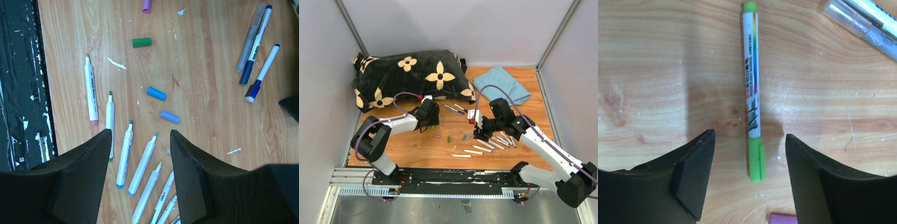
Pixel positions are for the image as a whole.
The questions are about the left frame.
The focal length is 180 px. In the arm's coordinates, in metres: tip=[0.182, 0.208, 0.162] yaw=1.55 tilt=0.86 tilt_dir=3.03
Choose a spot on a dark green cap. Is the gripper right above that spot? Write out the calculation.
Dark green cap: at (141, 42)
Going straight down, the gripper lands at: (133, 121)
Error right in the image ≈ 0.011 m
Error up in the image ≈ 0.125 m
Image right, in the arm's axes = (cos(yaw), sin(yaw)) = (cos(1.55), sin(1.55)) = (0.021, 1.000)
Image up, in the arm's axes = (-sin(yaw), cos(yaw)) = (-1.000, 0.021)
Move = error right × image right + error up × image up = 0.011 × (0.021, 1.000) + 0.125 × (-1.000, 0.021) = (-0.125, 0.014) m
Target = tip + move = (0.182, 0.208) + (-0.125, 0.014) = (0.057, 0.222) m
Distance to move = √((-0.125)² + 0.014²) = 0.126 m
Lined up (within 0.02 m)? 0.126 ≥ 0.02, so no
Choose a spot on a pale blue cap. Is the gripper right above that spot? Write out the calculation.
Pale blue cap: at (169, 117)
Going straight down, the gripper lands at: (133, 121)
Error right in the image ≈ 0.057 m
Error up in the image ≈ 0.006 m
Image right, in the arm's axes = (cos(yaw), sin(yaw)) = (cos(1.55), sin(1.55)) = (0.021, 1.000)
Image up, in the arm's axes = (-sin(yaw), cos(yaw)) = (-1.000, 0.021)
Move = error right × image right + error up × image up = 0.057 × (0.021, 1.000) + 0.006 × (-1.000, 0.021) = (-0.005, 0.057) m
Target = tip + move = (0.182, 0.208) + (-0.005, 0.057) = (0.177, 0.265) m
Distance to move = √((-0.005)² + 0.057²) = 0.057 m
Lined up (within 0.02 m)? 0.057 ≥ 0.02, so no
